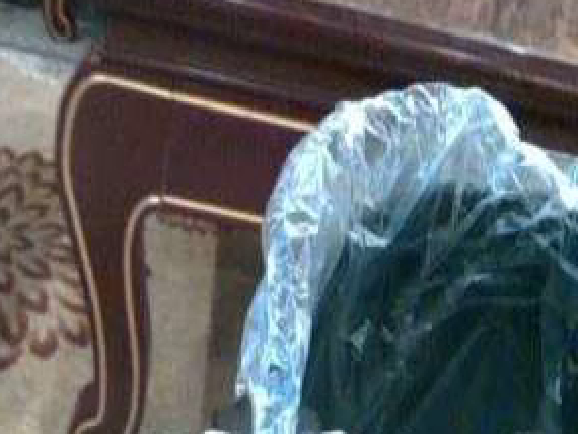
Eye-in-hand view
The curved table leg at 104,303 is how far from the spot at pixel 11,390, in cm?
Close to 25.1 cm.

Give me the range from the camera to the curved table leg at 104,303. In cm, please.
Depth: 75.6 cm.

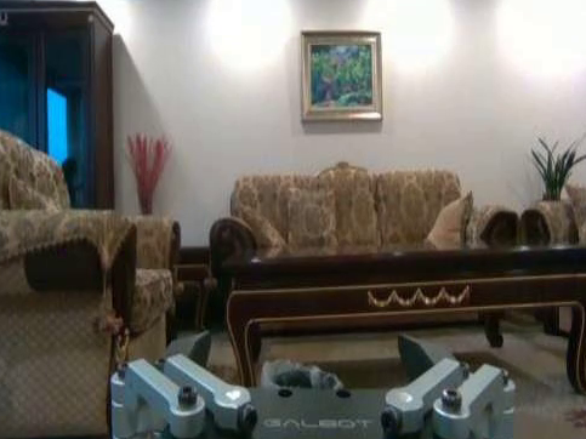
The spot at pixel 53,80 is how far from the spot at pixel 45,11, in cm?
Close to 41.5 cm.

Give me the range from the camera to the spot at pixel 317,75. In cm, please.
Depth: 377.8 cm.

